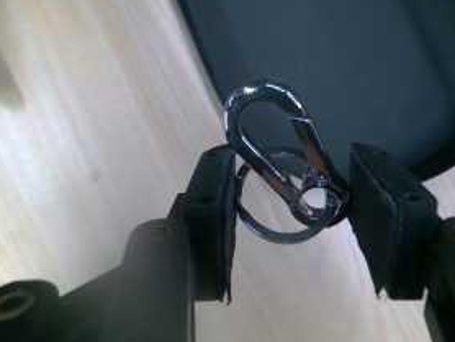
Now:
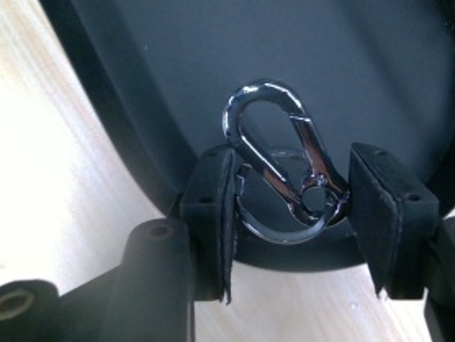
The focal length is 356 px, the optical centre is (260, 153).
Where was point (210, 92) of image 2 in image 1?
[278, 47]
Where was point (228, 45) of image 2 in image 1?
[297, 9]
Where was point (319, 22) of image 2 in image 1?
out of view
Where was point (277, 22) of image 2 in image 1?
out of view
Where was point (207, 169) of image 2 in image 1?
on the gripper
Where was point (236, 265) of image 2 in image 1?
hidden
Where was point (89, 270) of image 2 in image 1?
[166, 188]
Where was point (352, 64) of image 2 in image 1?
[398, 33]
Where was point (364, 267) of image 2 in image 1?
hidden
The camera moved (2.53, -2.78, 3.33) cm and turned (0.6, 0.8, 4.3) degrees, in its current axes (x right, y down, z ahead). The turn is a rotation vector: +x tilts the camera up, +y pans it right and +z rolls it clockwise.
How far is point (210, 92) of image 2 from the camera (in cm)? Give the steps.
Match in image 1: (278, 47)
Lens distortion: small
With the camera's turn undone = (278, 47) rotated by (-0.6, -0.8, -4.3) degrees = (265, 50)
Parallax in x = 265 - 210 = 55 px
Pixels from centre = 265 - 260 = 5 px
Depth = (focal length * move right - pixels from centre * move ahead) / parallax = (356 * 2.53 - 5 * 3.33) / 55 = (900.68 - 16.65) / 55 = 884.03 / 55 = 16.1 cm
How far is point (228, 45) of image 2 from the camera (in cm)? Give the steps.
Match in image 1: (297, 9)
Lens distortion: small
With the camera's turn undone = (297, 9) rotated by (-0.6, -0.8, -4.3) degrees = (281, 11)
Parallax in x = 281 - 228 = 53 px
Pixels from centre = 281 - 260 = 21 px
Depth = (focal length * move right - pixels from centre * move ahead) / parallax = (356 * 2.53 - 21 * 3.33) / 53 = (900.68 - 69.93) / 53 = 830.75 / 53 = 15.7 cm
